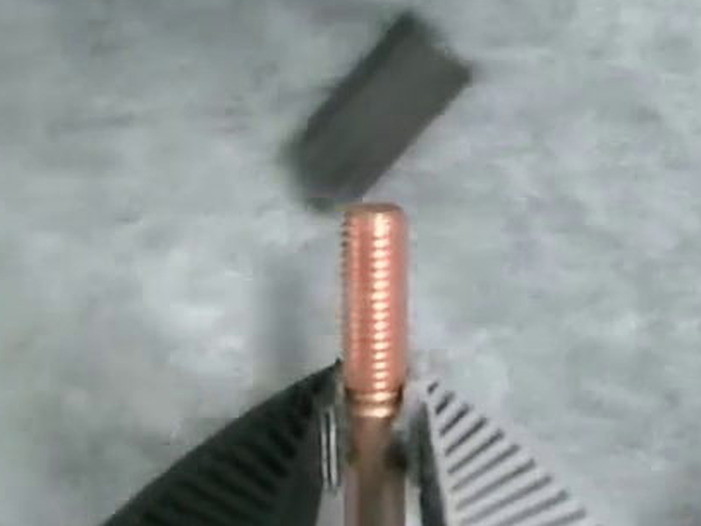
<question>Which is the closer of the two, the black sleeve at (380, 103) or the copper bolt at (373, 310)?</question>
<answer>copper bolt</answer>
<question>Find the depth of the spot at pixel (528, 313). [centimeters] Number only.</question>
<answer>16.9</answer>
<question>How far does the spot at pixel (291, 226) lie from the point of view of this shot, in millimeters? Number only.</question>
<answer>164</answer>
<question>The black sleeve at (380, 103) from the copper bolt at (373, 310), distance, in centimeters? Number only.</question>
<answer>5.2</answer>
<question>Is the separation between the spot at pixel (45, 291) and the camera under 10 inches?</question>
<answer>yes</answer>
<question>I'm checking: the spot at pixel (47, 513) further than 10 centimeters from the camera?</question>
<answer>yes</answer>
